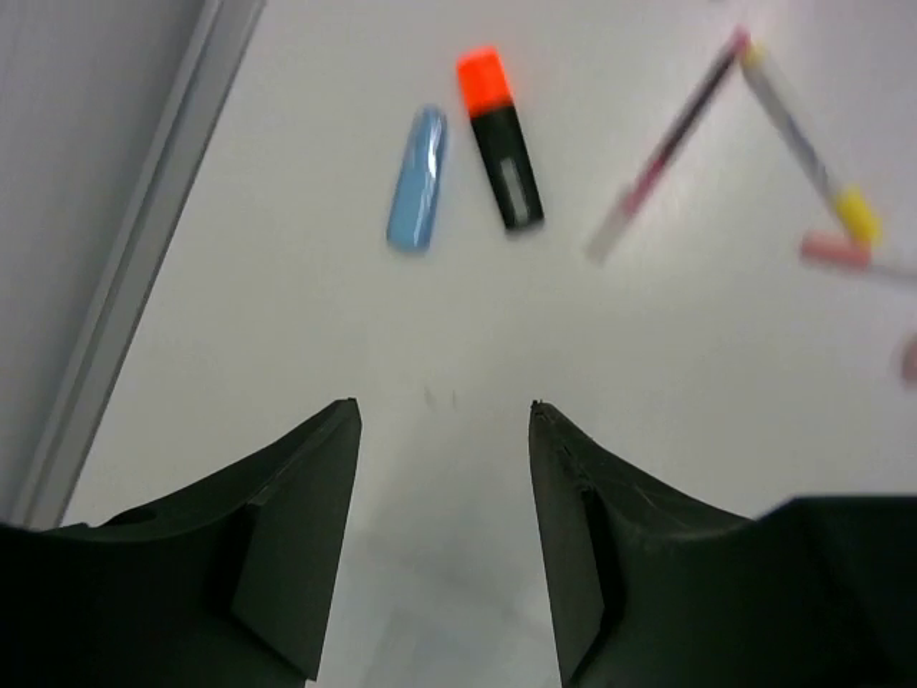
width (the orange-capped black highlighter)	2.5 centimetres
max dimension of the orange-capped black highlighter	10.9 centimetres
